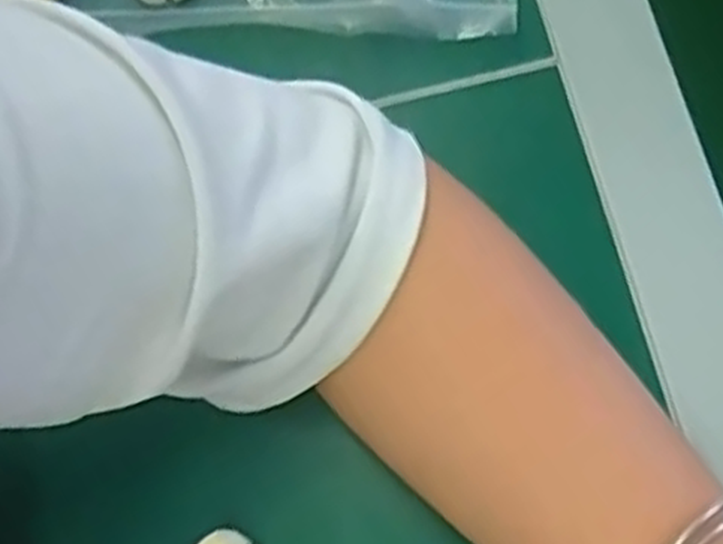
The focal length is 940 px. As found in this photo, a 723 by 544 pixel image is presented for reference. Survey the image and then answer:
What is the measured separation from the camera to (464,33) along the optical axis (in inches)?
13.54

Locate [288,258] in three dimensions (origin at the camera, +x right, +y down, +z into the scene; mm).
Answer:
(-18, -3, 237)

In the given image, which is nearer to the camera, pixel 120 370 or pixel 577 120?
pixel 120 370

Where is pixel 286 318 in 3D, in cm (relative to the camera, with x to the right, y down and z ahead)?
(-2.0, 1.3, 25.7)

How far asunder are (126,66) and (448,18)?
0.164 meters

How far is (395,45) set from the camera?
34.9 centimetres

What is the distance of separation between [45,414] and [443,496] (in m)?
0.115

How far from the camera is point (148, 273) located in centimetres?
21.4

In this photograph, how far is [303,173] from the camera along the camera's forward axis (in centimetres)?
24.1

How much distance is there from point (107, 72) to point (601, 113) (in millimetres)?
199

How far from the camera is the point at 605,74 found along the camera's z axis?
0.347 metres

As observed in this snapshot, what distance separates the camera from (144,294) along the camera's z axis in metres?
0.215

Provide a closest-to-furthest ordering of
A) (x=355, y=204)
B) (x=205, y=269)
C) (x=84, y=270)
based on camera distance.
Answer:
(x=84, y=270)
(x=205, y=269)
(x=355, y=204)

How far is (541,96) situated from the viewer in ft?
1.139

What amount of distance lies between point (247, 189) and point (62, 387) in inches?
2.46

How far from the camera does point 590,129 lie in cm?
34.3

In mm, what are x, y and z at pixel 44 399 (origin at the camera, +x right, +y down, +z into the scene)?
(-72, 29, 218)

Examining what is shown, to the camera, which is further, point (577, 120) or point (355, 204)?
point (577, 120)

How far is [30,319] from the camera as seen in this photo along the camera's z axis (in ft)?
0.644

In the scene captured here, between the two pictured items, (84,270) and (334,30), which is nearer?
(84,270)

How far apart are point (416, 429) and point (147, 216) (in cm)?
10.5

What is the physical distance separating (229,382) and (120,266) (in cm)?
7.7

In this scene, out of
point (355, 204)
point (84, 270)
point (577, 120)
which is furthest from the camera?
point (577, 120)
